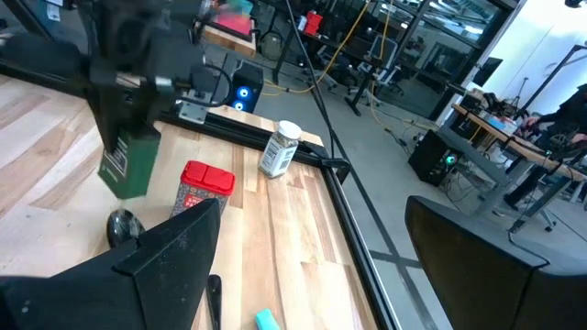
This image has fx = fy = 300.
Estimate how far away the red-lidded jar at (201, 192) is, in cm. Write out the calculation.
Actual size: about 5.9 cm
Edges: (179, 187), (226, 198)
Size in pixels = sqrt((226 - 179)^2 + (198 - 187)^2) = 48 px
Distance = focal length * actual size / size in pixels = 300 * 5.9 / 48 = 36.9 cm
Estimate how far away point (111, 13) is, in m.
0.241
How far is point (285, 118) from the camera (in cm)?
320.3
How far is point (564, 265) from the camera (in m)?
0.062
